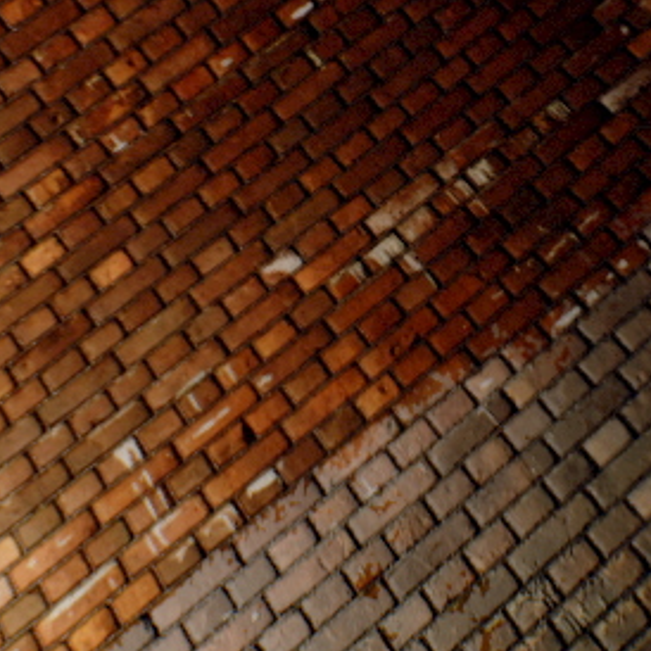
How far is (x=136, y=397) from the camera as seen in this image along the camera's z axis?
8.92 feet

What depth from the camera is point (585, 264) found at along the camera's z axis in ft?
8.14

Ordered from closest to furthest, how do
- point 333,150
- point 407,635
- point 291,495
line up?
1. point 407,635
2. point 291,495
3. point 333,150

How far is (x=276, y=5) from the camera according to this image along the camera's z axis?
271 cm

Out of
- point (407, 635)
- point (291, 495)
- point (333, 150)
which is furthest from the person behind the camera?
point (333, 150)

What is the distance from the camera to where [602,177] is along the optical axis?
252 centimetres

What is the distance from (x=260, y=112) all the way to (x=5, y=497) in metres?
1.53

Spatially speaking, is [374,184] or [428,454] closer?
[428,454]

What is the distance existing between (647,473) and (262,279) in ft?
4.53

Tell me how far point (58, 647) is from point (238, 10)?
215 centimetres

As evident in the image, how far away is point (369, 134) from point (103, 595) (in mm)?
1710

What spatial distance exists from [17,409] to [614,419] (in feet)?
6.42

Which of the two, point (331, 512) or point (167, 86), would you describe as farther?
point (167, 86)

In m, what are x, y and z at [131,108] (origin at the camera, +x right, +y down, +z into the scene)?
(-0.70, -0.80, 2.74)

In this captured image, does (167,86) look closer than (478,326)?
No

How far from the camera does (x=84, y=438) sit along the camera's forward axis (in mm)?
2730

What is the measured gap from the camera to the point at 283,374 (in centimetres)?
264

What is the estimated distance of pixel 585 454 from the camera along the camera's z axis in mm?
2364

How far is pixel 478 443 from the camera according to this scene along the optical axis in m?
2.45

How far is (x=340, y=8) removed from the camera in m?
2.71

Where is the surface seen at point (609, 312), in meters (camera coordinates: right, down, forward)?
(0.92, -0.05, 2.43)

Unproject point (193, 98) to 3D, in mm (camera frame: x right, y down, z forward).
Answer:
(-482, -841, 2738)

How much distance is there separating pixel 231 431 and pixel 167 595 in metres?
0.50
